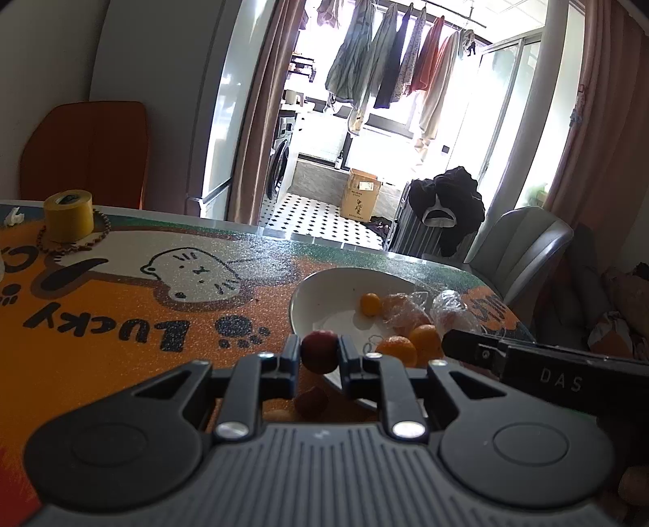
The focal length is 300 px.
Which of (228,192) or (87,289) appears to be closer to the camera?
(87,289)

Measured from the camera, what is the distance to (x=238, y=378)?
0.280ft

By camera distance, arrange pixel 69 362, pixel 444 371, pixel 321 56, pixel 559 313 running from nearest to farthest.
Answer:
pixel 444 371
pixel 69 362
pixel 559 313
pixel 321 56

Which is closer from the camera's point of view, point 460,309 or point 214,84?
point 460,309

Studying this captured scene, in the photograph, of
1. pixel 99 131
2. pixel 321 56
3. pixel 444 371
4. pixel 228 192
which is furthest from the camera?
pixel 321 56

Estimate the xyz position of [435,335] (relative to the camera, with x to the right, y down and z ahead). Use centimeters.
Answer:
(11.1, 6.2, 27.1)

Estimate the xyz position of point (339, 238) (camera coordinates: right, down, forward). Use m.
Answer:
(0.153, -0.246, 2.326)

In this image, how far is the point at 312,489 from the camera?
1.68 inches

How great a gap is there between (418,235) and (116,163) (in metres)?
1.411

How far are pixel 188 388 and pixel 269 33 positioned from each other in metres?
1.268

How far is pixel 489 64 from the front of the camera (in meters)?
1.656

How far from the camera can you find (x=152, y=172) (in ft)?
2.704

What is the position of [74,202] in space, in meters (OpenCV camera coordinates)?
(-0.331, -0.092, 0.299)

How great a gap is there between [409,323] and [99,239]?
0.403 meters

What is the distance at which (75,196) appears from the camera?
1.032 ft

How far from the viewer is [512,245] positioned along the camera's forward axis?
1.229 meters

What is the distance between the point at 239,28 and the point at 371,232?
6.943 ft

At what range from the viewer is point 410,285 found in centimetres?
35.8

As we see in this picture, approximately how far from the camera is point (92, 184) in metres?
0.678

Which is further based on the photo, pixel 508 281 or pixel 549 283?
pixel 549 283

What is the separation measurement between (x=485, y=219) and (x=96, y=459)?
1805mm

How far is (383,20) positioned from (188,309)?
2.524 m

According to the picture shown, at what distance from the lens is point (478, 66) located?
5.806 feet
